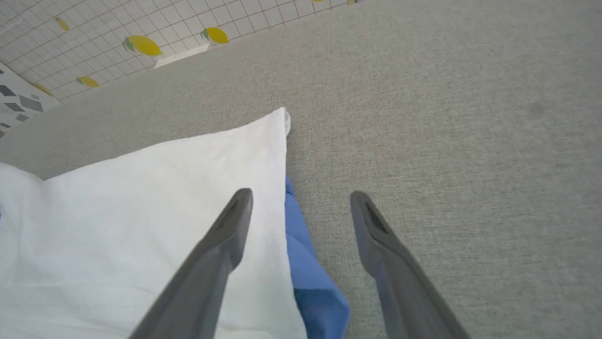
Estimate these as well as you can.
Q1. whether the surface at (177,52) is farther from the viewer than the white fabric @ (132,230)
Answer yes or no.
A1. Yes.

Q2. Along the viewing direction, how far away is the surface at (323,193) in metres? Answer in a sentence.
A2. The surface at (323,193) sits about 0.168 metres away.

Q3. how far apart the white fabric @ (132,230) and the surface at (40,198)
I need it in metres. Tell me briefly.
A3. 0.143 metres or so.

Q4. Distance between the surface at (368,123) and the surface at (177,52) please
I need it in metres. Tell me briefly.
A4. Roughly 0.931 metres in a straight line.

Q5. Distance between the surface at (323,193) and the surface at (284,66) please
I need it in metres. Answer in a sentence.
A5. It comes to 0.156 metres.

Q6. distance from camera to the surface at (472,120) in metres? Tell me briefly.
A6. Estimated at 0.167 metres.

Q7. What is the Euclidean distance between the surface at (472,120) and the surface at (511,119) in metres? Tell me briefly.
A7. Straight line: 0.022 metres.

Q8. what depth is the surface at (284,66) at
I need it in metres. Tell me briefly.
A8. Roughly 0.260 metres.

